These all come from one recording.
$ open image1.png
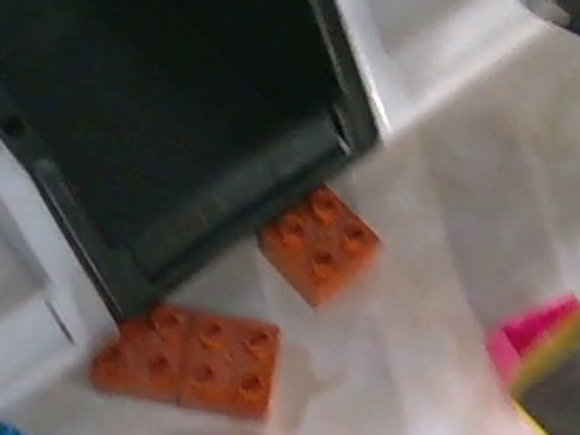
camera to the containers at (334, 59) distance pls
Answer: 0.297 m.
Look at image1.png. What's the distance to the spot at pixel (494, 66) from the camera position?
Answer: 0.377 m.
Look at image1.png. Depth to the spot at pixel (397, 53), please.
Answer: 0.318 m.
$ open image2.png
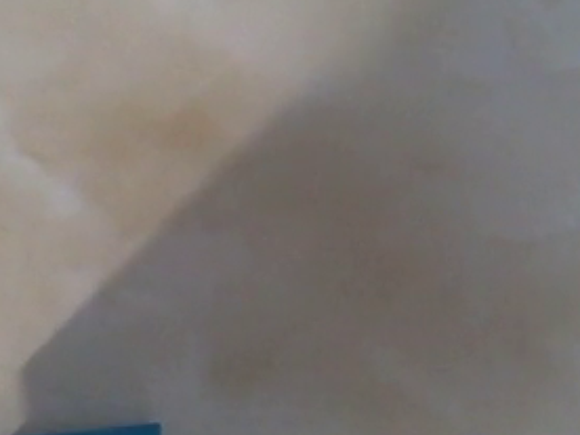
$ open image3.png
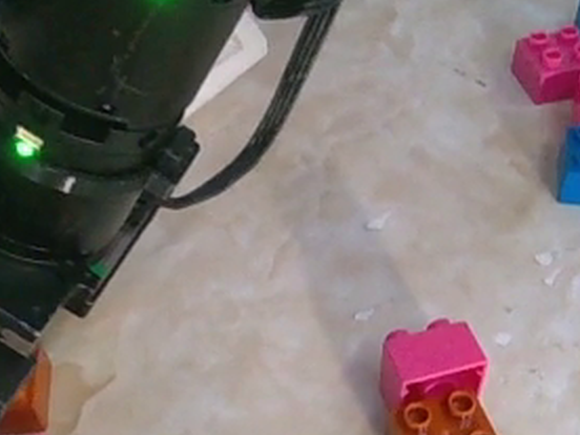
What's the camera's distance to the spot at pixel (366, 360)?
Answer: 0.329 m.
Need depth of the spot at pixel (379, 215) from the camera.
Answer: 0.382 m.
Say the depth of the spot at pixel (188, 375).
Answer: 0.326 m.
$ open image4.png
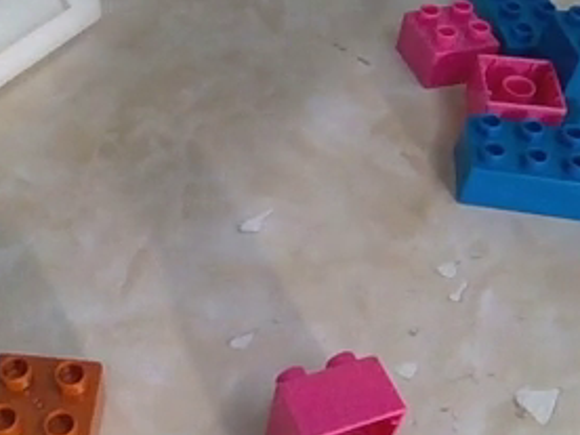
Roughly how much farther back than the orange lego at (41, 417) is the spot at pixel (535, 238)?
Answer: 0.096 m.
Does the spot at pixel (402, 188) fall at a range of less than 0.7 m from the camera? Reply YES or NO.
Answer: YES.
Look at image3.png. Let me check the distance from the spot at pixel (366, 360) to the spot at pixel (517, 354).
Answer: 0.058 m.
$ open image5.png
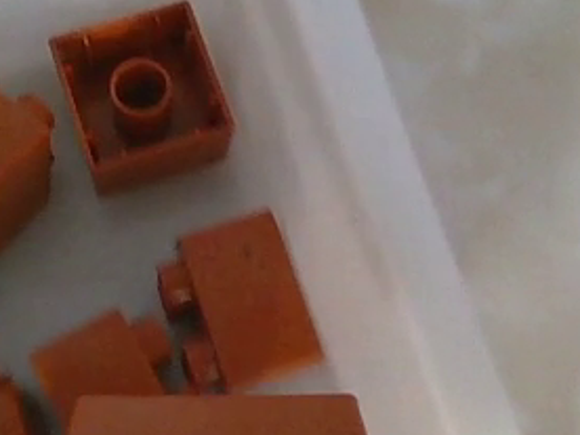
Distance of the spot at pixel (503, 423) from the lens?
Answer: 0.113 m.
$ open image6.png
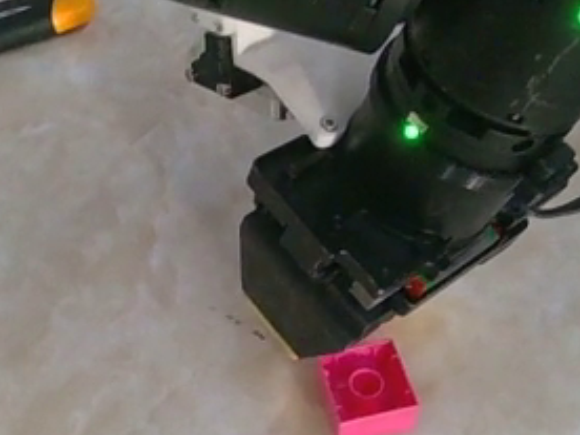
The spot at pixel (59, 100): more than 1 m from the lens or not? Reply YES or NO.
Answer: NO.
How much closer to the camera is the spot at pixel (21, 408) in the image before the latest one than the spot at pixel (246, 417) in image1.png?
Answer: 0.142 m.
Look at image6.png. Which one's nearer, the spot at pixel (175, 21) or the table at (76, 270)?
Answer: The table at (76, 270).
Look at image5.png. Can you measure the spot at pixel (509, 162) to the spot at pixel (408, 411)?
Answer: 0.102 m.
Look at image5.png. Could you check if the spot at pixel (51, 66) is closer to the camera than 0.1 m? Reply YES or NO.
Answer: NO.
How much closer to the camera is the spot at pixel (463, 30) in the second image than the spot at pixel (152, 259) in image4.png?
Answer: 0.166 m.
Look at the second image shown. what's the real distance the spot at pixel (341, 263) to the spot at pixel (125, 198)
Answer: 0.033 m.
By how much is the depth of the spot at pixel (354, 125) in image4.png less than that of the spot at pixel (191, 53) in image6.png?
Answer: 0.138 m.
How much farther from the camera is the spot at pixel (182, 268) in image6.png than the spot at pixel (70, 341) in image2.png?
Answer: 0.267 m.
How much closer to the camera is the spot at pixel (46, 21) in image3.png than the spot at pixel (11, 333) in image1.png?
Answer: 0.080 m.
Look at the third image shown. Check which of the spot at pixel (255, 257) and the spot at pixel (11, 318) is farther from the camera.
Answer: The spot at pixel (255, 257).
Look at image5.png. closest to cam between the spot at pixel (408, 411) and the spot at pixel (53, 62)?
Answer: The spot at pixel (408, 411).
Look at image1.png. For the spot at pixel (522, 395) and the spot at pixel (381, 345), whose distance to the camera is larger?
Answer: The spot at pixel (381, 345).
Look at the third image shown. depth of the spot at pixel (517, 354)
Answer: 0.328 m.
